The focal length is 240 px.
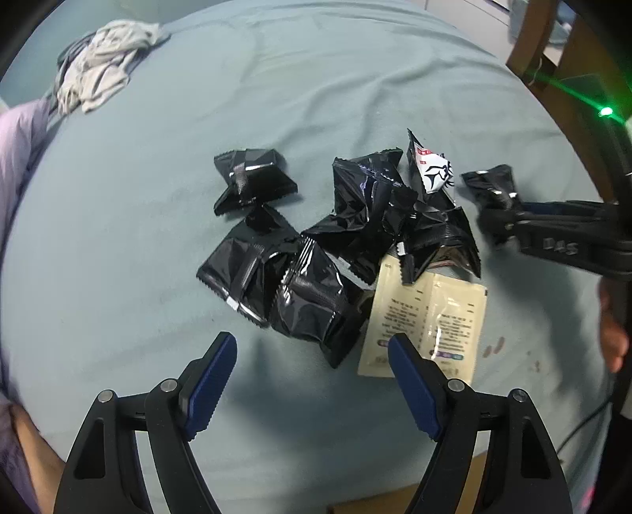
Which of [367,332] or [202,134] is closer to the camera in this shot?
[367,332]

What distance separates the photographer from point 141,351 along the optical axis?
0.492 feet

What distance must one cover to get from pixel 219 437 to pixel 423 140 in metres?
0.303

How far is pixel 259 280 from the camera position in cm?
14.8

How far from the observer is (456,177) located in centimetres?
18.3

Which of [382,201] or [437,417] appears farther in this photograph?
[382,201]

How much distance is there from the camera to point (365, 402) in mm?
145

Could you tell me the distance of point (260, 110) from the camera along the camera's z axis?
0.200 meters

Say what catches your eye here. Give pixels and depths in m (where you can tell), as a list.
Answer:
- white-faced packet [431, 169]: 0.150 m
- teal bed [316, 99]: 0.203 m
- wooden chair [582, 54]
- cardboard box [375, 503]
- lilac duvet [16, 150]

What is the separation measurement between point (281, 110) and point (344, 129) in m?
0.065

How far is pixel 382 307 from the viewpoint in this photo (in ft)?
0.501

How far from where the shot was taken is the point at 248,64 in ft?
0.733

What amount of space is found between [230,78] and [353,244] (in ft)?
0.836

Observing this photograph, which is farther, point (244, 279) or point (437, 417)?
point (244, 279)

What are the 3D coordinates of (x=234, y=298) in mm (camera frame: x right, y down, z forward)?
(-52, 20, 155)

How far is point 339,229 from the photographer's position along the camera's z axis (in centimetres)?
15.0

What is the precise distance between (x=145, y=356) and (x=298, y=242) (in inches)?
5.81

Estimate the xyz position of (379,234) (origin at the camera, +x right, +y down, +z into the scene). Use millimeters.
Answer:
(42, -21, 148)
